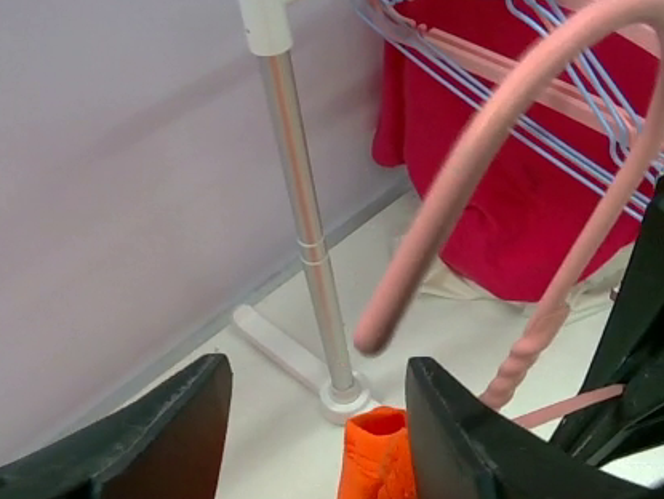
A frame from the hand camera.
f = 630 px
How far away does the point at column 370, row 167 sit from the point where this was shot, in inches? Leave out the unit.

34.4

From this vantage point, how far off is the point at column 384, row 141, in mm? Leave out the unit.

810

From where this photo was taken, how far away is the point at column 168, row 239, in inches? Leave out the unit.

27.8

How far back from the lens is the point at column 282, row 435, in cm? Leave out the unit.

68.9

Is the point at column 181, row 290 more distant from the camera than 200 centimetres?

No.

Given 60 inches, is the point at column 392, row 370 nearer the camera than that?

Yes.

